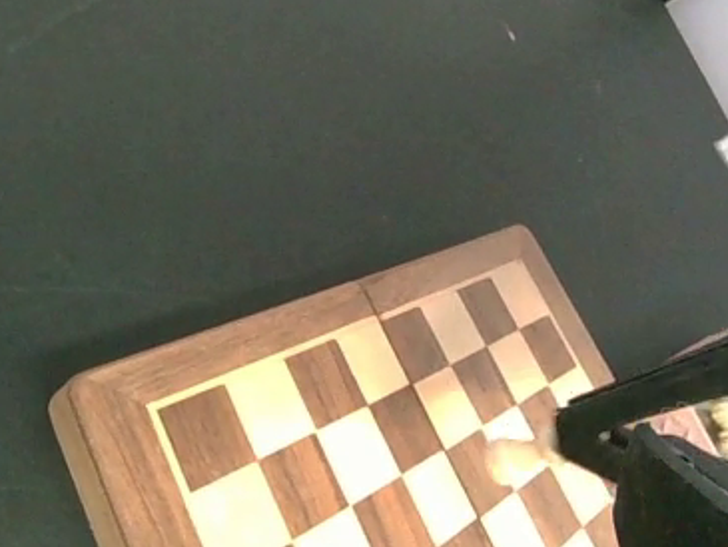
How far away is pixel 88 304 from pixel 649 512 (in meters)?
0.251

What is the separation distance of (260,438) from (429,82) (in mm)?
298

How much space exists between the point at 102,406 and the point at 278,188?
161 millimetres

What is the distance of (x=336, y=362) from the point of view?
0.332 meters

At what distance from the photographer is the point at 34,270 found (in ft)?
0.960

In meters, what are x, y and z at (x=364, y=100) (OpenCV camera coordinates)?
(0.000, -0.103, 0.461)

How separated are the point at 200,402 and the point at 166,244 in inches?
3.20

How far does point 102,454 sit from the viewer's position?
25.6 cm

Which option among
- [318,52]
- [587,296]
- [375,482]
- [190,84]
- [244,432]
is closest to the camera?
[244,432]

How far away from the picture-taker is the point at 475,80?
0.548m

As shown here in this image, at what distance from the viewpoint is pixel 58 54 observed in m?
0.341

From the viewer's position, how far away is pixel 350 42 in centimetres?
47.9

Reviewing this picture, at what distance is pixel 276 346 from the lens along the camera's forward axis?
31.6cm

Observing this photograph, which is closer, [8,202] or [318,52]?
[8,202]

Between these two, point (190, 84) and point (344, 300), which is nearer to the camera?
point (344, 300)

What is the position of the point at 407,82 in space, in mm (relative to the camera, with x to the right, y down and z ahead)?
(28, -122, 497)

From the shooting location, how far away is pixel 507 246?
442 millimetres

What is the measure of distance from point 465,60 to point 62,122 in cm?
31.4

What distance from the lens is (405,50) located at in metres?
0.511

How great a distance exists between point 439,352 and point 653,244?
29.1 cm

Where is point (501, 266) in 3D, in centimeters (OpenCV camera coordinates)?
(7.3, -0.4, 43.0)

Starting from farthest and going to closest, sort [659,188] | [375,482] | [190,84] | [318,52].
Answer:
[659,188] → [318,52] → [190,84] → [375,482]

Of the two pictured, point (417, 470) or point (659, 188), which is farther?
point (659, 188)
